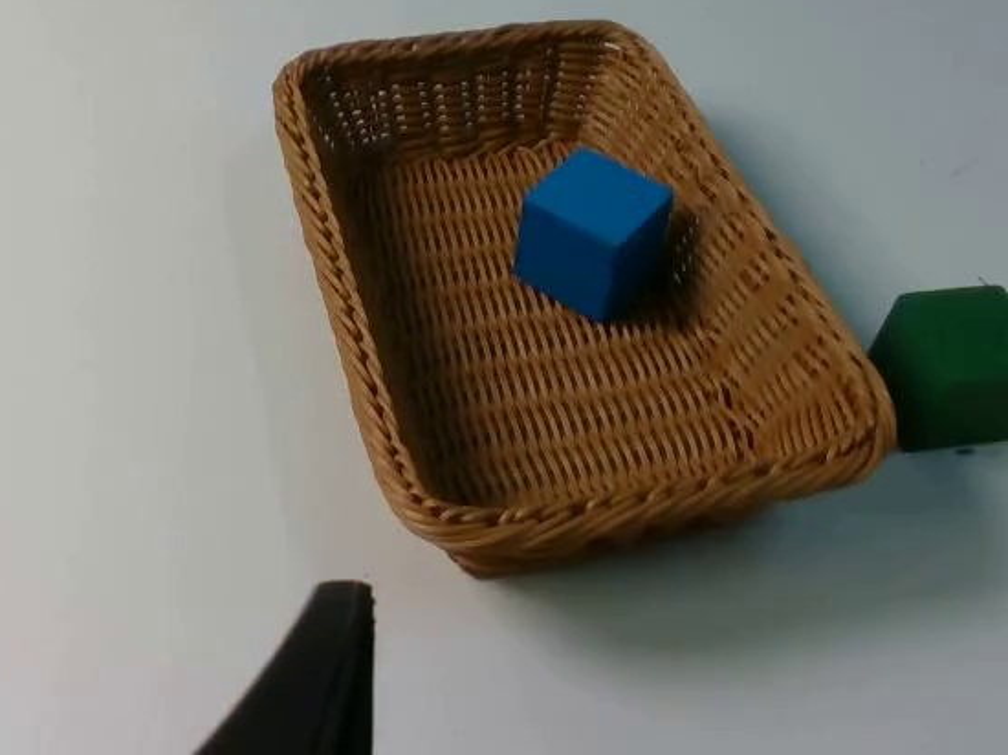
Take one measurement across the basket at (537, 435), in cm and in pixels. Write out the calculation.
Actual size ≈ 19.7 cm
Edge pixels: (337, 337), (767, 215)
Size in the image = √((767 - 337)² + (337 - 215)²) = 447 px
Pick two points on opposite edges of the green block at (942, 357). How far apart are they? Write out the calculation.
Actual size ≈ 6.6 cm
Edge pixels: (936, 292), (950, 445)
Size in the image = √((950 - 936)² + (445 - 292)²) = 154 px
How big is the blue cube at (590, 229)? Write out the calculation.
Actual size ≈ 6.7 cm
Edge pixels: (557, 297), (623, 166)
Size in the image = √((623 - 557)² + (297 - 166)²) = 147 px
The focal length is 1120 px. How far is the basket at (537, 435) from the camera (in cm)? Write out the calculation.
Distance = focal length × actual size / size in the image = 1120 × 19.7 / 447 = 49.4 cm
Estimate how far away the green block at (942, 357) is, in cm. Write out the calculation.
Distance = focal length × actual size / size in the image = 1120 × 6.6 / 154 = 48.0 cm
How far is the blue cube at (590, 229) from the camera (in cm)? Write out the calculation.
Distance = focal length × actual size / size in the image = 1120 × 6.7 / 147 = 51.0 cm
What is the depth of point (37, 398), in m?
0.499
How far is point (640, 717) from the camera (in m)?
0.411
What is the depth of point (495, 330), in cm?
52.4
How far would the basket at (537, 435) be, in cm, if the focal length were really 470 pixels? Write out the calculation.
Distance = focal length × actual size / size in the image = 470 × 19.7 / 447 = 20.7 cm
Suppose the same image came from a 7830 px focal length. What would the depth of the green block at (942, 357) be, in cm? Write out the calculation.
Distance = focal length × actual size / size in the image = 7830 × 6.6 / 154 = 335.6 cm
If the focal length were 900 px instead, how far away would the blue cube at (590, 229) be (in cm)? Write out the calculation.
Distance = focal length × actual size / size in the image = 900 × 6.7 / 147 = 41.0 cm
